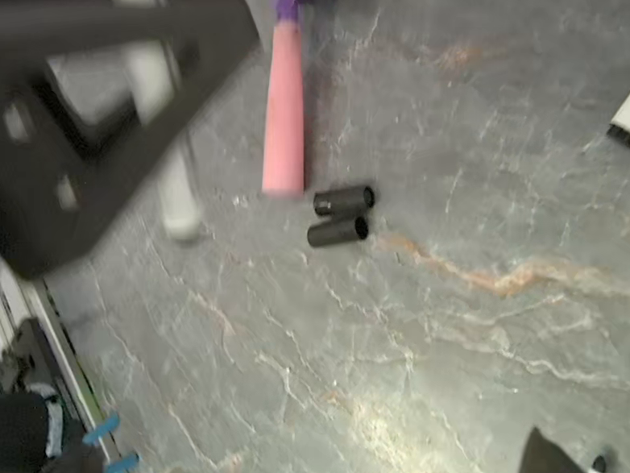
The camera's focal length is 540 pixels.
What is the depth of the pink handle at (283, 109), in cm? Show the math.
Actual size ≈ 10.3 cm
Edge pixels: (283, 21), (283, 196)
Apparent size = 196 − 21 = 175 px
Distance from the camera = focal length × actual size / apparent size = 540 × 10.3 / 175 = 31.8 cm
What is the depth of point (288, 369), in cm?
31.4
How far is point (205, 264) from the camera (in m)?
0.375
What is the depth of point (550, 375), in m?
0.230
